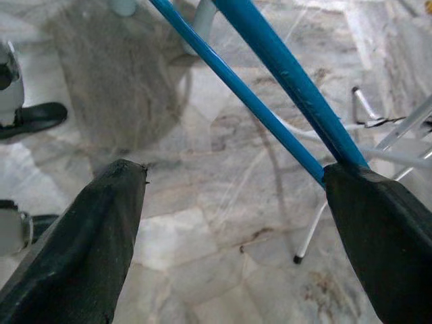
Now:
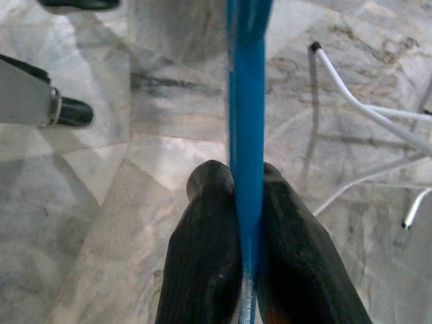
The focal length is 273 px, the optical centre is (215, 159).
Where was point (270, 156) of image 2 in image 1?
[245, 204]
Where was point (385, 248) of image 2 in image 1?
hidden
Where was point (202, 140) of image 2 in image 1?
[178, 211]
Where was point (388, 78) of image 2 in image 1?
hidden
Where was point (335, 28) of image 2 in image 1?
[258, 79]
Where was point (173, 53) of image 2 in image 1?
[128, 143]
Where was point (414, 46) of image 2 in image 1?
[326, 74]
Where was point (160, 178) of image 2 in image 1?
[148, 262]
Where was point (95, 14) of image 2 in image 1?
[47, 132]
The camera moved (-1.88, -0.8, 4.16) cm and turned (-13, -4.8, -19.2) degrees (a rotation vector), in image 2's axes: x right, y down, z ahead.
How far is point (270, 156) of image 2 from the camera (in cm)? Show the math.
Match in image 1: (245, 204)
Lens distortion: small
With the camera's turn undone = (245, 204) rotated by (13, 4.8, 19.2) degrees = (261, 154)
Shift in x = 261 - 270 = -9 px, too small to triangulate
Estimated depth: about 87.9 cm
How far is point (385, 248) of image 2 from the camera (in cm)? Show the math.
Match in image 1: hidden, so can't triangulate
Estimated depth: about 106.9 cm
